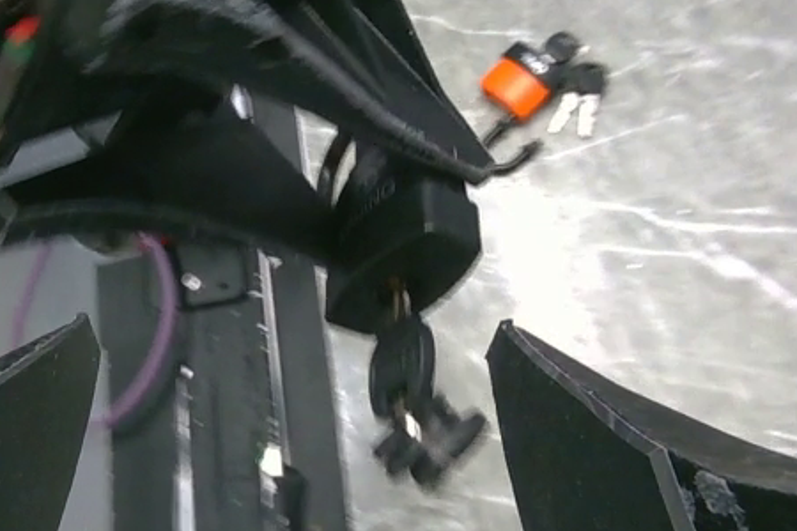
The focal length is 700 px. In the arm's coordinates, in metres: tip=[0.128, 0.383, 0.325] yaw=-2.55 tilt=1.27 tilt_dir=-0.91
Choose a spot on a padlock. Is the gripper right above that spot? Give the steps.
Padlock: pixel (401, 245)
Where the gripper would land: (424, 470)
Offset right in the picture ≈ 0.021 m (measured in the arm's xy plane; from this camera angle, the point appears left of the landing spot)
Offset up in the picture ≈ 0.034 m
Picture right, in the arm's axes = (cos(yaw), sin(yaw)) = (cos(-2.55), sin(-2.55)) = (-0.830, -0.558)
Picture up, in the arm's axes = (-sin(yaw), cos(yaw)) = (0.558, -0.830)
Move = offset right · picture right + offset up · picture up = 0.021 · (-0.830, -0.558) + 0.034 · (0.558, -0.830) = (0.002, -0.040) m
Goal = tip + move = (0.128, 0.383) + (0.002, -0.040) = (0.130, 0.343) m
Length of the move = √(0.002² + (-0.040)²) = 0.040 m
Lined up (within 0.02 m)? 0.040 ≥ 0.02, so no
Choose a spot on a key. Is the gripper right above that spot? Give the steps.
Key: pixel (404, 361)
Where the gripper would land: (424, 470)
Offset right in the picture ≈ 0.019 m (measured in the arm's xy plane; from this camera angle, the point appears left of the landing spot)
Offset up in the picture ≈ 0.004 m
Picture right, in the arm's axes = (cos(yaw), sin(yaw)) = (cos(-2.55), sin(-2.55)) = (-0.830, -0.558)
Picture up, in the arm's axes = (-sin(yaw), cos(yaw)) = (0.558, -0.830)
Move = offset right · picture right + offset up · picture up = 0.019 · (-0.830, -0.558) + 0.004 · (0.558, -0.830) = (-0.014, -0.014) m
Goal = tip + move = (0.128, 0.383) + (-0.014, -0.014) = (0.114, 0.369) m
Length of the move = √((-0.014)² + (-0.014)²) = 0.01980 m
Lined up (within 0.02 m)? 0.01980 < 0.02, so yes
